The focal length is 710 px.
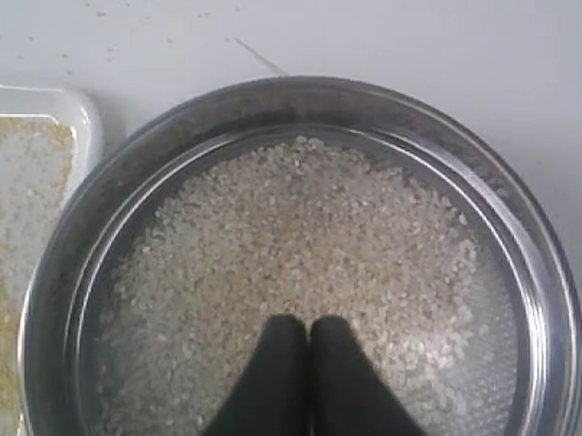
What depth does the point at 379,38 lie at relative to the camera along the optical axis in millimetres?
370

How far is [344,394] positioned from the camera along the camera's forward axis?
0.315 ft

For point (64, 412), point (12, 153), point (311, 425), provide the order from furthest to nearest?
1. point (12, 153)
2. point (64, 412)
3. point (311, 425)

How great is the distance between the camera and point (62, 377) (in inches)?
11.91

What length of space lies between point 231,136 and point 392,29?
0.378ft

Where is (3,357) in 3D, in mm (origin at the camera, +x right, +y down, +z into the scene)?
(-123, 60, 309)

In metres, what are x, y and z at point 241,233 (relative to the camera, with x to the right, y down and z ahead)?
(-0.022, 0.007, 0.319)

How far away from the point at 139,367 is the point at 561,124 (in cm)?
22.8

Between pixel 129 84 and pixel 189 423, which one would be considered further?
pixel 129 84

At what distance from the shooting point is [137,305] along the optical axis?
1.027 ft

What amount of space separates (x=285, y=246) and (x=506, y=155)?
0.118 meters

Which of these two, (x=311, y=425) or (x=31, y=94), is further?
(x=31, y=94)

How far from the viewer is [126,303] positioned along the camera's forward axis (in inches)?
12.33

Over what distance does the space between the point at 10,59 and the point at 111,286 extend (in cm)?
13.9

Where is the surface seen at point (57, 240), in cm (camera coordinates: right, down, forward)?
(-9.3, 0.9, 28.7)

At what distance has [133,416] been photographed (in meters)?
0.299

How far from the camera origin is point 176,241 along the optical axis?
1.051 ft

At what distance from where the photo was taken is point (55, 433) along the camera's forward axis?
29.2cm

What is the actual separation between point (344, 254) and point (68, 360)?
0.127 metres

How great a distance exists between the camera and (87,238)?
302 mm

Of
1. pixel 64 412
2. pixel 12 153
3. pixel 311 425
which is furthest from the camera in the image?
pixel 12 153

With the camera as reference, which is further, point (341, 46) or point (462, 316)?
point (341, 46)

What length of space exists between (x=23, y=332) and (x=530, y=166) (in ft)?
0.780
